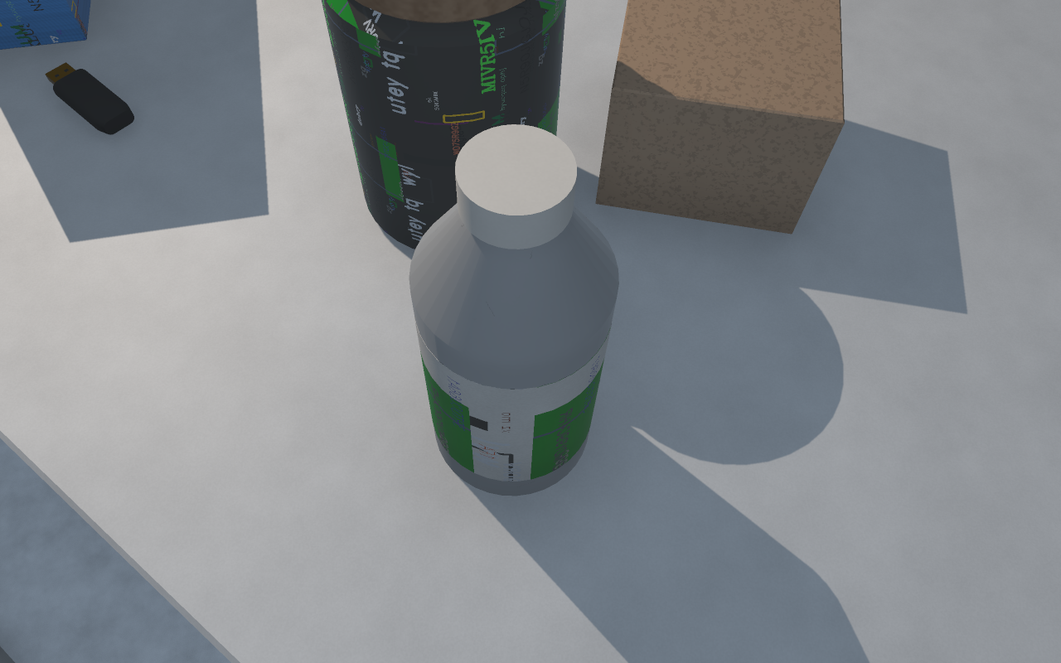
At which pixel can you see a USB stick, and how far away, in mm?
[90,99], 398 mm

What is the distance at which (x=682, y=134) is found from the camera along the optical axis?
33.8 cm

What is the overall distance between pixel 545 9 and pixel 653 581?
20.2 cm

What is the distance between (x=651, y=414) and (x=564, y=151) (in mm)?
151

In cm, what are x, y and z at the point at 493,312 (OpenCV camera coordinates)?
(-1.0, -0.5, 21.6)

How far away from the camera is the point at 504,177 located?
0.20 metres

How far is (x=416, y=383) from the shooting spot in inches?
13.07

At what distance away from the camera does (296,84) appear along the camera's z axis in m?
0.42

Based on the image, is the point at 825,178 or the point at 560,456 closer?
the point at 560,456

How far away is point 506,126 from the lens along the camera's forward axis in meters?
0.21

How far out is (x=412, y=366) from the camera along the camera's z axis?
0.34 metres

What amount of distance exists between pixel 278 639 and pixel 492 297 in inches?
5.95

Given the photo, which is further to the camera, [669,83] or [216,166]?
[216,166]

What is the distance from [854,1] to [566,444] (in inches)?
13.42

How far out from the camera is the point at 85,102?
1.302 feet

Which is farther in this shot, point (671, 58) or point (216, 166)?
point (216, 166)

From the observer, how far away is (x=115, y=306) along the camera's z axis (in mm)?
348

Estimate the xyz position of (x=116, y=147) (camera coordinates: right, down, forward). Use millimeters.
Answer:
(-200, -88, 395)

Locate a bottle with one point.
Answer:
[513, 313]
